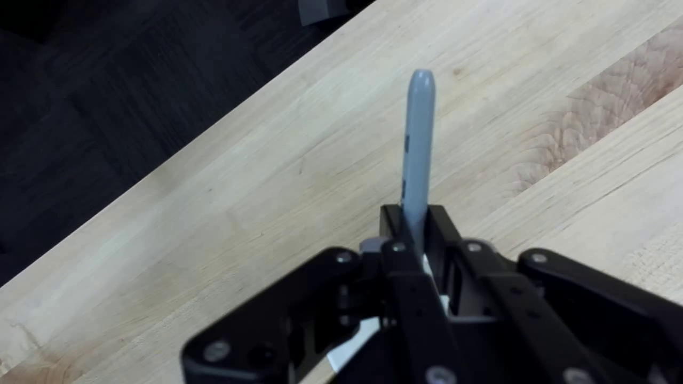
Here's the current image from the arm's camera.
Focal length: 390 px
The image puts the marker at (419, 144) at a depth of 15.5 cm.
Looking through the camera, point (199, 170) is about 33.6 cm away.
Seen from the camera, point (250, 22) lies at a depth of 118.1 cm.
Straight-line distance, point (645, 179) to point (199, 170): 35.6 cm.
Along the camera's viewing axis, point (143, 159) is 125.0 cm out.
